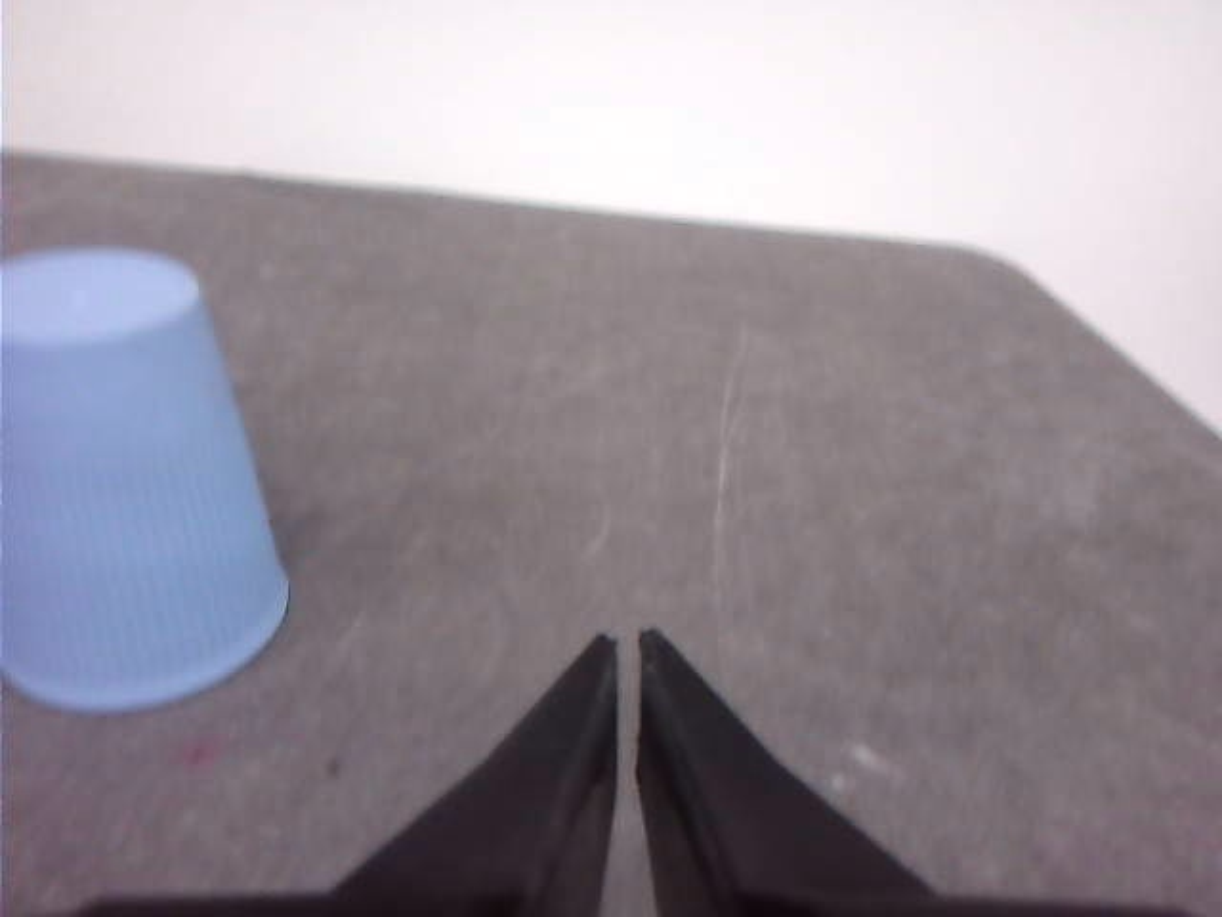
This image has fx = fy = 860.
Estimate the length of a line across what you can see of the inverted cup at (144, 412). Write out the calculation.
Real size ≈ 12.8 cm
Edges: (144, 253), (144, 707)
Size in the image = 707 - 253 = 454 px
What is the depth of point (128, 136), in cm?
64.9
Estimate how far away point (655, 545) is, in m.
0.339
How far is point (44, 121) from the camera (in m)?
0.640
